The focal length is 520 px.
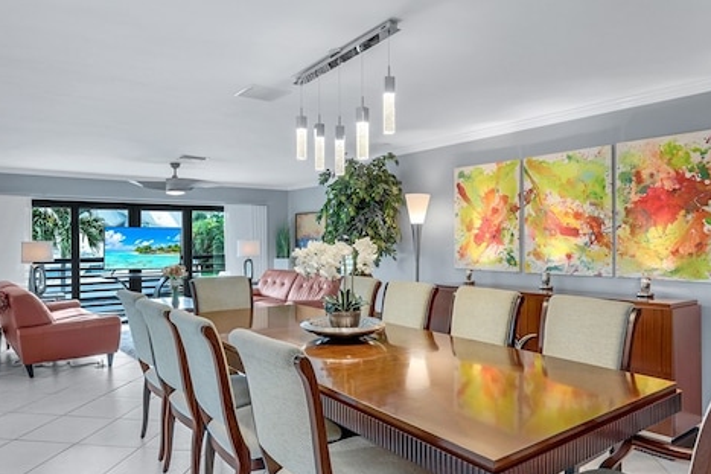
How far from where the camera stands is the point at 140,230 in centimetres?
872

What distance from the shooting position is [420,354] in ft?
7.60

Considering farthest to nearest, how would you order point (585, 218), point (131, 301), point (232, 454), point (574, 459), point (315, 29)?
1. point (585, 218)
2. point (131, 301)
3. point (315, 29)
4. point (232, 454)
5. point (574, 459)

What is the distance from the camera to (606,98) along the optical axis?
387 centimetres

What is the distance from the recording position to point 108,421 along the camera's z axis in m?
3.68

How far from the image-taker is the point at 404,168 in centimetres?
585

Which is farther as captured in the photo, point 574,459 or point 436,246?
point 436,246

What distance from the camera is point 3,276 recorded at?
7.26m

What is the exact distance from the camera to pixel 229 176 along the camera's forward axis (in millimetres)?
8087

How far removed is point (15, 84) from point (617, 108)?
4172mm

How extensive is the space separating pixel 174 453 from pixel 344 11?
2.68m

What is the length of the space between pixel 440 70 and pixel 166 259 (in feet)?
23.1

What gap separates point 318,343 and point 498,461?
1.46 meters

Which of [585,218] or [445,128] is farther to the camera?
[445,128]

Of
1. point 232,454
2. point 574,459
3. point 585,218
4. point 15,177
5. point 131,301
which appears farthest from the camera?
point 15,177

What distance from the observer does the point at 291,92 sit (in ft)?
11.8

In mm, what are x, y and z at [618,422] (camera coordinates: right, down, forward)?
(778, 550, 1545)

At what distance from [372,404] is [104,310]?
314 inches

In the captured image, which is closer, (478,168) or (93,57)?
(93,57)

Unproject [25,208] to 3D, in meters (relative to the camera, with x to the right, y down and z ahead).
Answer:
(-4.71, -0.41, 7.41)

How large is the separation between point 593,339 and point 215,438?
1.76 meters

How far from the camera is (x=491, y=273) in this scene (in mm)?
4850

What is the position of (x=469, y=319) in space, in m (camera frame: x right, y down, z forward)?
(0.65, 0.47, 3.00)
